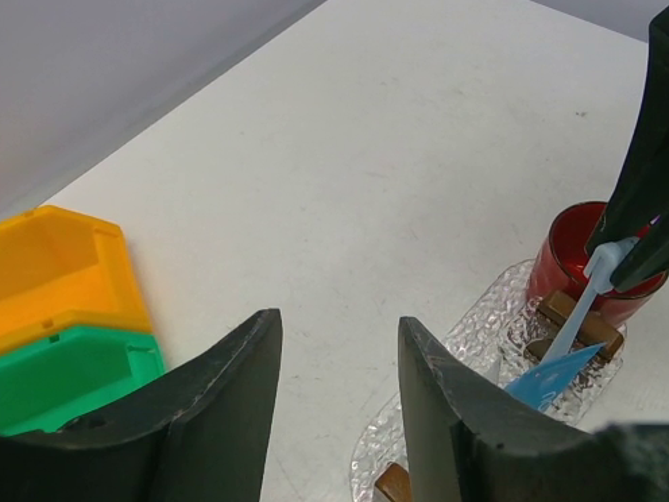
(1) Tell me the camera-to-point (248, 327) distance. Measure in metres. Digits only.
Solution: 0.130
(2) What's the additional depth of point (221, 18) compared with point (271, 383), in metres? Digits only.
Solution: 0.528
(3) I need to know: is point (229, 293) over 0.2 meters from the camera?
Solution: yes
